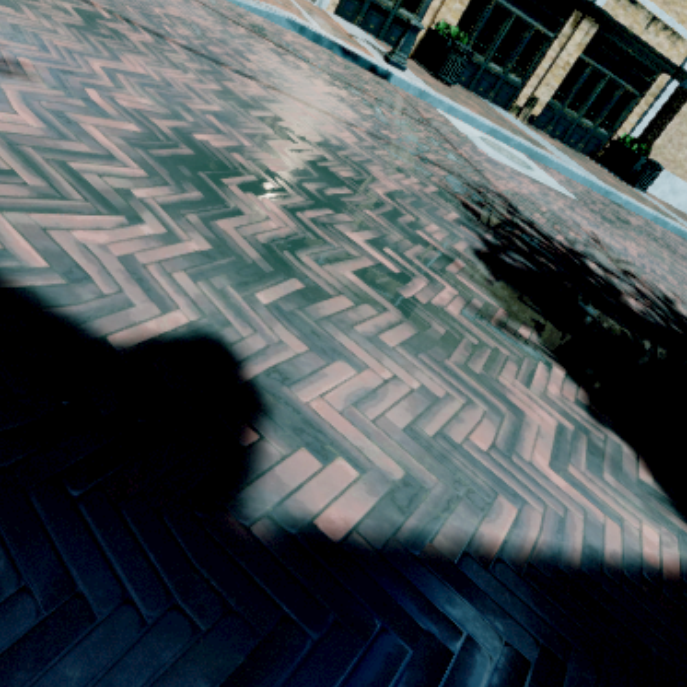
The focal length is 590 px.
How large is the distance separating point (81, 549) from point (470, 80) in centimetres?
1778

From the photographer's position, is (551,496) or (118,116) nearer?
(551,496)

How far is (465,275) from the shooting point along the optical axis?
3694 millimetres

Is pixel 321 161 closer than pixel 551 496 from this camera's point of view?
No

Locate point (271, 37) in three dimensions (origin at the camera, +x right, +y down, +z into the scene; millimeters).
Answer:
(-940, -3990, 7469)

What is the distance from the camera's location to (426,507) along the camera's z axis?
1793 mm

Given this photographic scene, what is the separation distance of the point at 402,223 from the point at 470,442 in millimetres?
2065

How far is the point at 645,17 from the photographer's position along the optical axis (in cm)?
1641

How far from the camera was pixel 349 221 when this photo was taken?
3418 millimetres

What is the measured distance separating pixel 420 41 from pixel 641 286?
11.5 m

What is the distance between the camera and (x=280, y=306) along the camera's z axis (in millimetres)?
2282

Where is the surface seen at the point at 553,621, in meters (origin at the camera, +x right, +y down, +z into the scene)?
(0.58, 0.77, 1.69)

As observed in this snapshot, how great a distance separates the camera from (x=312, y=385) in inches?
77.9

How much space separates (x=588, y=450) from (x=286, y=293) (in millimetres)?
1489

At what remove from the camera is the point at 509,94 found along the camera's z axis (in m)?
17.1

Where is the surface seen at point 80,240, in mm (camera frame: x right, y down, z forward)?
(-895, -353, 1965)

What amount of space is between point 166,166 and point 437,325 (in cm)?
151

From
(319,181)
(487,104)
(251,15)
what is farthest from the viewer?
(487,104)

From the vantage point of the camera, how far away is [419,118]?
8.18 meters

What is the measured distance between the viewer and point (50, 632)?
3.40ft

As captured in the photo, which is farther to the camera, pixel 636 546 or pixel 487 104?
pixel 487 104

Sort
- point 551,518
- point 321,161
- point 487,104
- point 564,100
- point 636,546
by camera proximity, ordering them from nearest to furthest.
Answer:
1. point 551,518
2. point 636,546
3. point 321,161
4. point 487,104
5. point 564,100

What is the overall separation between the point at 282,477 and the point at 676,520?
1.85m
